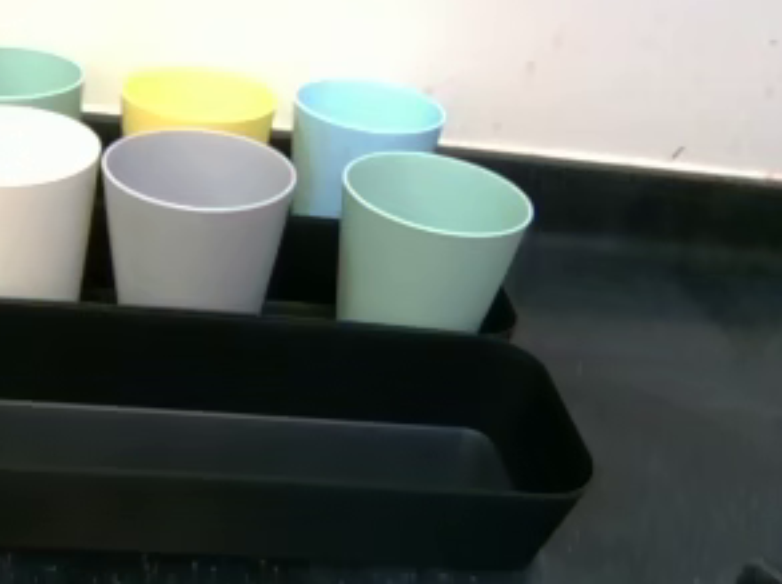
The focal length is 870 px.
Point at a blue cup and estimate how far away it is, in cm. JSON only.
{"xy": [345, 132], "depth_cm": 39.5}
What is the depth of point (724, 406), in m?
0.397
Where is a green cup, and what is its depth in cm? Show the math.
Position in the image: (409, 276)
Endpoints: (340, 232), (516, 248)
Span in pixels = sqrt((516 - 340)^2 + (248 - 232)^2) = 177 px
Actual span ≈ 6.7 cm
Depth = focal length * actual span / span in pixels = 870 * 6.7 / 177 = 32.9 cm
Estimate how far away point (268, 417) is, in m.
0.342
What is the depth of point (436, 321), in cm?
34.1
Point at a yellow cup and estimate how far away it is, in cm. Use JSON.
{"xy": [225, 100], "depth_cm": 42.5}
